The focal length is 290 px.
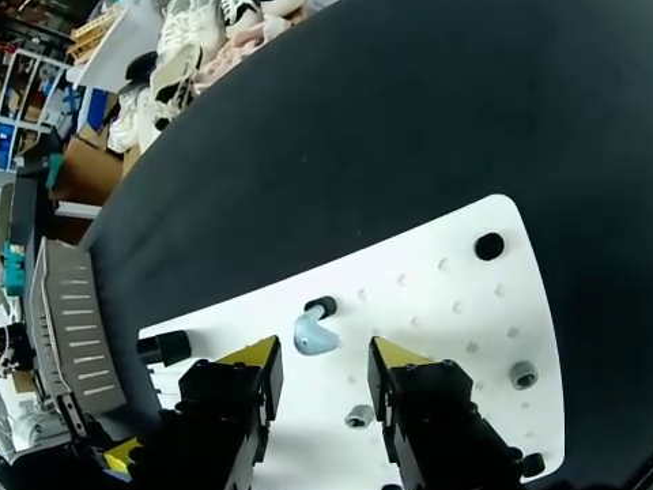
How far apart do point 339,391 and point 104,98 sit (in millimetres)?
2194

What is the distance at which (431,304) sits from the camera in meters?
0.118

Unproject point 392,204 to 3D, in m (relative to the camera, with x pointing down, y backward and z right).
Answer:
(-0.019, -0.136, 0.032)

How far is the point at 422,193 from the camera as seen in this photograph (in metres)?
0.129

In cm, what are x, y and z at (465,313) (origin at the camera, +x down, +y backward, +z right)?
(3.0, -11.2, 6.0)

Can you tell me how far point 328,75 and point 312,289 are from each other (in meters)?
0.126

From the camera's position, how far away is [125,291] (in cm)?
24.8

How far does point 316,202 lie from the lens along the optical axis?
0.502ft

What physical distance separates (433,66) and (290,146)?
0.313 ft

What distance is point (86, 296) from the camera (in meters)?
0.278

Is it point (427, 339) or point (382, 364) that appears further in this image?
point (427, 339)

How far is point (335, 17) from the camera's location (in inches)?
5.99

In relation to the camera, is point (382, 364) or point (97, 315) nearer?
point (382, 364)

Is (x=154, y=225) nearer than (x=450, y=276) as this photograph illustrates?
No

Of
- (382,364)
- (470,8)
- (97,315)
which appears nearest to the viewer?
(382,364)

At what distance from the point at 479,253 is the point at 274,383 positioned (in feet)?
0.304

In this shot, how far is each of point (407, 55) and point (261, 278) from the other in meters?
0.156

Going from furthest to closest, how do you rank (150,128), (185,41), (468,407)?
(150,128) → (185,41) → (468,407)

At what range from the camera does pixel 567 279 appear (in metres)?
0.097

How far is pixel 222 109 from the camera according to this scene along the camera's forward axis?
0.191 m

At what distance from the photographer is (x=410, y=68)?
131mm

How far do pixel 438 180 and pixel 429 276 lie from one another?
0.046 meters

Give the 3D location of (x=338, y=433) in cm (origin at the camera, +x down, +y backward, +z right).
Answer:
(10.5, -13.5, 0.6)
